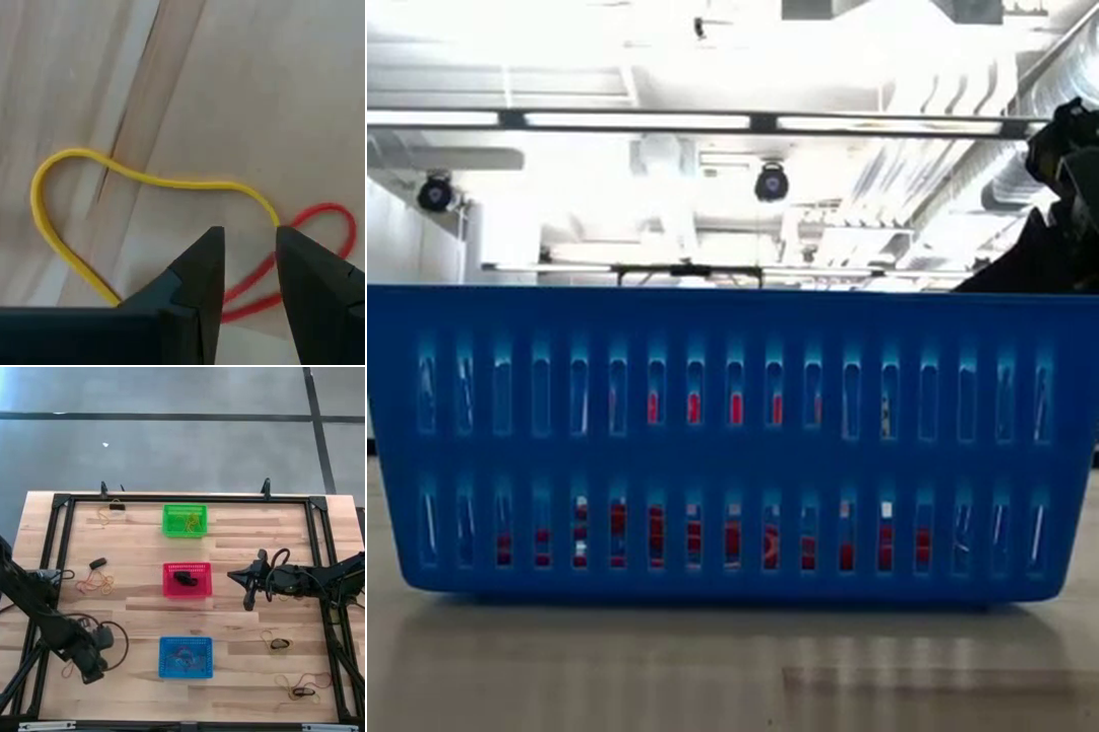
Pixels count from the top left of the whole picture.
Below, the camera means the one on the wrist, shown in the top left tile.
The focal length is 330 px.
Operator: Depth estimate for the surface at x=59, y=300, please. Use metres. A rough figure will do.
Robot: 0.13 metres
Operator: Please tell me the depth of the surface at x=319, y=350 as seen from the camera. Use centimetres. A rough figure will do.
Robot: 7 centimetres
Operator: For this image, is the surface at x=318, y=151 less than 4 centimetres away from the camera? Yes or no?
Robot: No
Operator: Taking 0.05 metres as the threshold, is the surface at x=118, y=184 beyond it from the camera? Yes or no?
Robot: Yes
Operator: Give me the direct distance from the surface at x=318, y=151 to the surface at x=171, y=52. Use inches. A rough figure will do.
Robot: 2 inches
